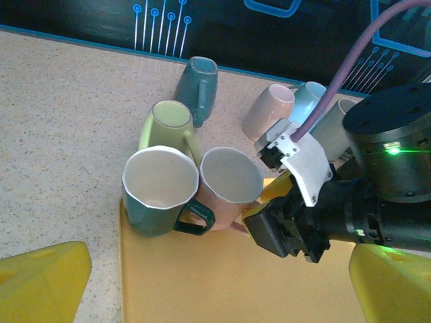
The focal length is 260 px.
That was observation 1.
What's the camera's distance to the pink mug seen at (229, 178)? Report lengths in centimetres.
33.0 cm.

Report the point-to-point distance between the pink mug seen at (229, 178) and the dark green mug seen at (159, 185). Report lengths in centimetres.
8.8 cm.

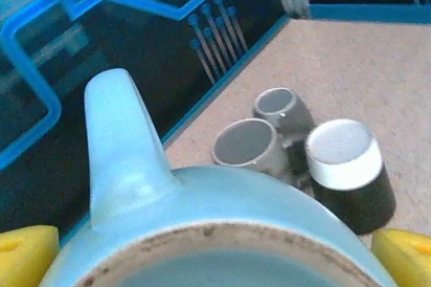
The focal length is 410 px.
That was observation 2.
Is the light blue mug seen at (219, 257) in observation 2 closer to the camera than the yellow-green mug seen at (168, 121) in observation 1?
Yes.

